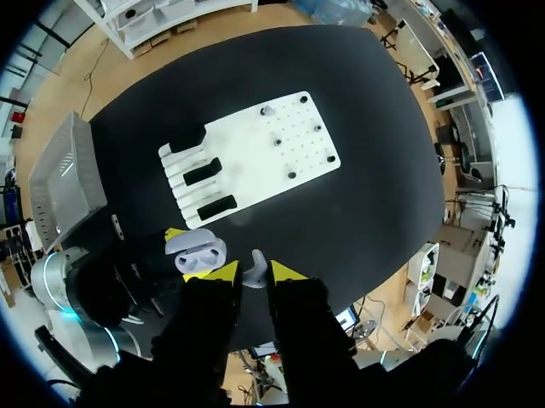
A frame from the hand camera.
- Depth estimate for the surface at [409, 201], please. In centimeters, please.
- Depth: 34 cm.
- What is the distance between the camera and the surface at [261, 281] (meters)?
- The camera is 0.10 m from the surface at [261, 281].
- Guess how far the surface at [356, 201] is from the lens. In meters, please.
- Looks like 0.32 m.
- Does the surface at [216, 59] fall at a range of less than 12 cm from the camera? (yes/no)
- no
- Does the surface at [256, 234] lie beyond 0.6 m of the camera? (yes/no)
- no
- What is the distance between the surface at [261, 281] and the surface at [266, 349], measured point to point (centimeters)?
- It's about 110 cm.
